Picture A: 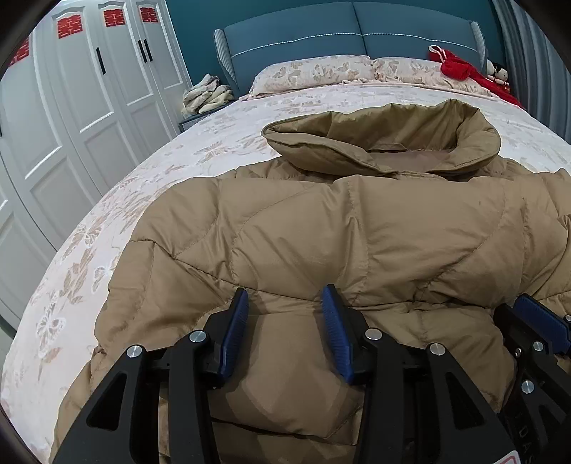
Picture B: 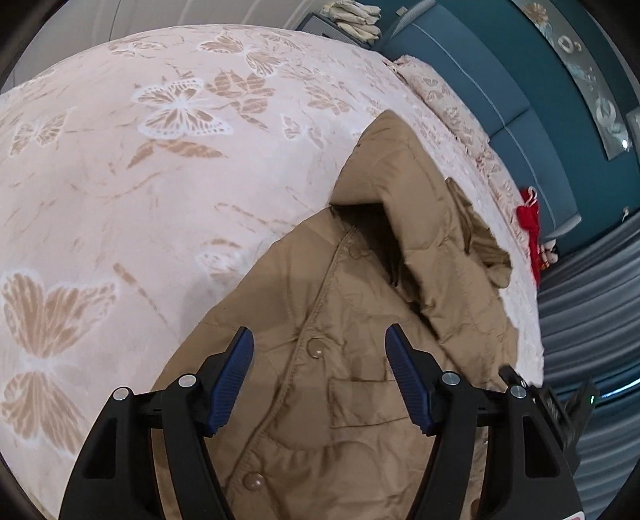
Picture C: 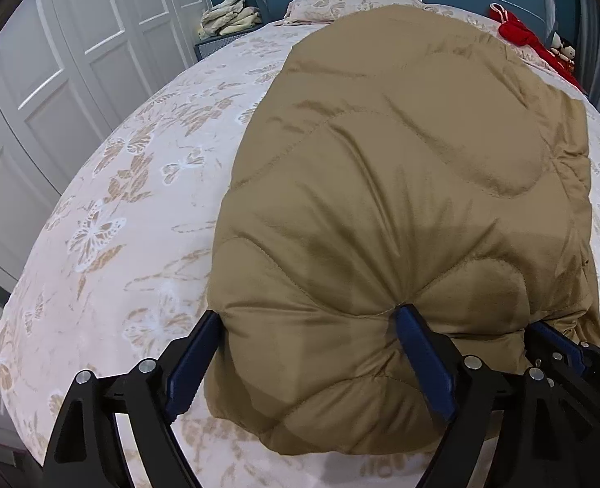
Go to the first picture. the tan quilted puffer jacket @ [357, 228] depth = 4.3in
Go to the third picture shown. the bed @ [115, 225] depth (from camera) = 9.2in
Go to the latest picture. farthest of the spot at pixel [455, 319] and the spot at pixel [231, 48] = the spot at pixel [231, 48]
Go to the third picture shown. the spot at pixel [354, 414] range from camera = 3.2in
